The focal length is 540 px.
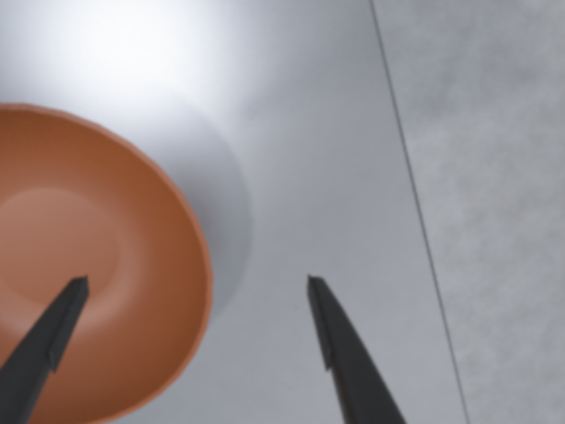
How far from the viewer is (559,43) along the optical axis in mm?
1164

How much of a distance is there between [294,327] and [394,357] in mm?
68

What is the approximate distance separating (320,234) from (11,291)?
0.180m

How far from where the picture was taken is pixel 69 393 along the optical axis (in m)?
0.299

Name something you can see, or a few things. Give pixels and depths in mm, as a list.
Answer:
- bowl (8, 242): 286 mm

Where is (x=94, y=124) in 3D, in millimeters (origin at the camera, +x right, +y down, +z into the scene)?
(-82, -38, 228)

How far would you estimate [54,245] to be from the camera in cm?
28.9

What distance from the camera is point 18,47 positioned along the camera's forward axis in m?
0.253

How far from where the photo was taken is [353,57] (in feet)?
0.896

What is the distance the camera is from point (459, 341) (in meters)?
1.425

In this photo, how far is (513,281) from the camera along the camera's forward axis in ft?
4.509

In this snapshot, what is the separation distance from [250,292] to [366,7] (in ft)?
0.555

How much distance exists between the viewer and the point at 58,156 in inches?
10.49

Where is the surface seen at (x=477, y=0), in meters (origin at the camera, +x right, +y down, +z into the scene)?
(0.396, -0.431, 1.112)
